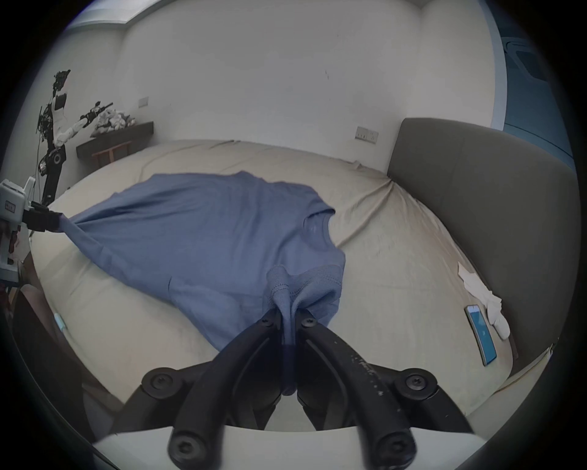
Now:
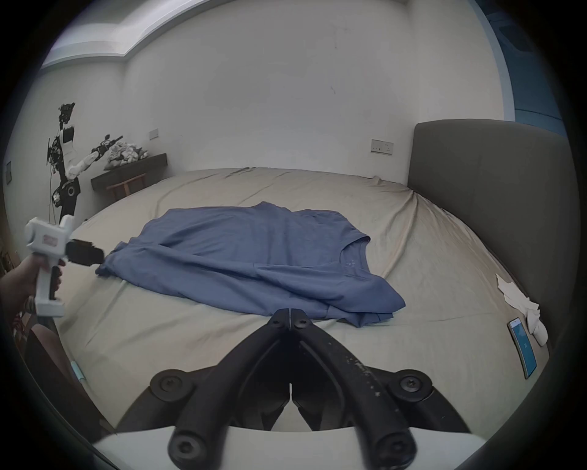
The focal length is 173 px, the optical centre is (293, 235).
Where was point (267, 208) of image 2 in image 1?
[245, 177]
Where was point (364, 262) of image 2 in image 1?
[326, 230]
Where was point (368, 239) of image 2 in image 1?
[333, 211]
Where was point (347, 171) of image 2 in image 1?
[329, 154]
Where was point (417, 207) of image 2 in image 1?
[390, 193]
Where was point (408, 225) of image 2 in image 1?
[376, 207]
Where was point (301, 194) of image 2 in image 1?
[279, 169]
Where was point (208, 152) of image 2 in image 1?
[195, 123]
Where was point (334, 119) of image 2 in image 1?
[323, 102]
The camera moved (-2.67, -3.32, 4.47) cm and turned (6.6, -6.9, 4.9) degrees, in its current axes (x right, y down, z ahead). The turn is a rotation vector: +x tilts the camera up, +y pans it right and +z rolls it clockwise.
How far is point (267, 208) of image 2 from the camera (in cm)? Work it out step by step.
Same point in image 1: (245, 177)
Lens distortion: small
Corrected for the turn = (245, 177) rotated by (-6.6, 6.9, -4.9) degrees = (264, 203)
Shift in y = 203 - 208 = -5 px, too small to triangulate
Depth by eye ≈ 55.3 cm
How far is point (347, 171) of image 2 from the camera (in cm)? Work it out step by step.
Same point in image 1: (329, 154)
Lens distortion: too large to triangulate
Depth by eye ≈ 122.2 cm
